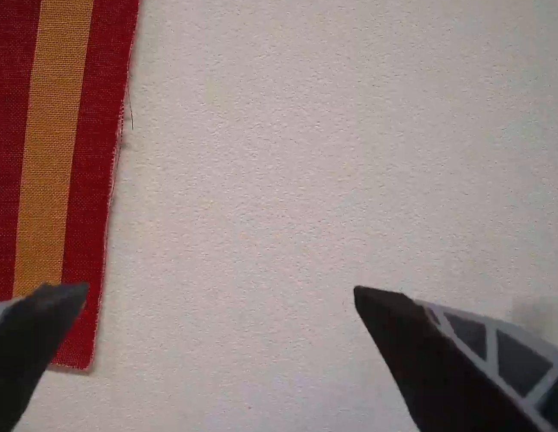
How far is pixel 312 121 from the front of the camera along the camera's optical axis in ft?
1.376

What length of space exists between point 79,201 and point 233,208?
15.4 cm

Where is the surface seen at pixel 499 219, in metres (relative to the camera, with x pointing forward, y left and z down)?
(0.479, -0.248, 0.006)

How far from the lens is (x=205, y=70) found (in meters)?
0.391

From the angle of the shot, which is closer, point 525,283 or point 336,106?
point 336,106

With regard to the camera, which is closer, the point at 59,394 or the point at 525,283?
the point at 59,394

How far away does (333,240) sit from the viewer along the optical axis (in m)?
0.450

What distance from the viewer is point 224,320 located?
0.448 m

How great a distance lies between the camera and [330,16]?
400 mm

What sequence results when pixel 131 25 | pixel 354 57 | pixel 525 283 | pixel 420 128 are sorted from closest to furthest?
1. pixel 131 25
2. pixel 354 57
3. pixel 420 128
4. pixel 525 283

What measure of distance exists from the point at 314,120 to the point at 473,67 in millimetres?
180

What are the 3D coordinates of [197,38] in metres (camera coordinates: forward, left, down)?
(0.383, 0.075, -0.171)

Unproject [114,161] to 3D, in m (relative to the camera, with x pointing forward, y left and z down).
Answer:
(0.379, 0.155, -0.050)

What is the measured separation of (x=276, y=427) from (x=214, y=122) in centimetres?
35.5

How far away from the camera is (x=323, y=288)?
18.09 inches

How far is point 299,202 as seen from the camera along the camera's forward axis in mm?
435

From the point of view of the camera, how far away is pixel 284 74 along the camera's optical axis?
405 mm

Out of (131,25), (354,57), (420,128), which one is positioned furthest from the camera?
(420,128)

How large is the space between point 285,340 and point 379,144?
0.233 metres

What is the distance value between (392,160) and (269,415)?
0.317 meters

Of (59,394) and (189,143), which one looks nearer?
(189,143)

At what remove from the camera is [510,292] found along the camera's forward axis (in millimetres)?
502

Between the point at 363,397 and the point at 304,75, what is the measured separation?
36.9cm
